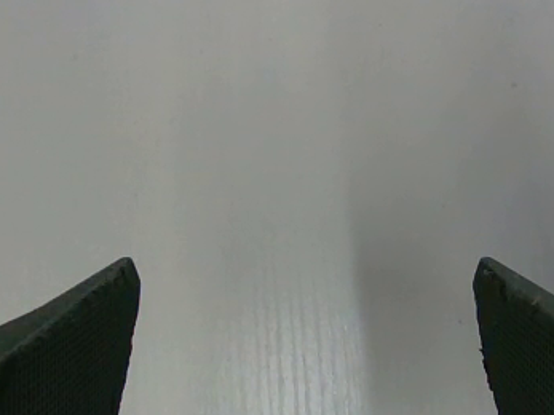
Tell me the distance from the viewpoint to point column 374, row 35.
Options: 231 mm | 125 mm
231 mm

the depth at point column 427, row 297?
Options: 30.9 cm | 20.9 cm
20.9 cm

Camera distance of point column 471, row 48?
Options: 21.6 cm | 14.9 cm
21.6 cm

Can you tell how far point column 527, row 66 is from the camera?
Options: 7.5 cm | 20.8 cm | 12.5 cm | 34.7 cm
20.8 cm

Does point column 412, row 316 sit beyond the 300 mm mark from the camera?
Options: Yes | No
No

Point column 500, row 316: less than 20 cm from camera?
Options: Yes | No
Yes

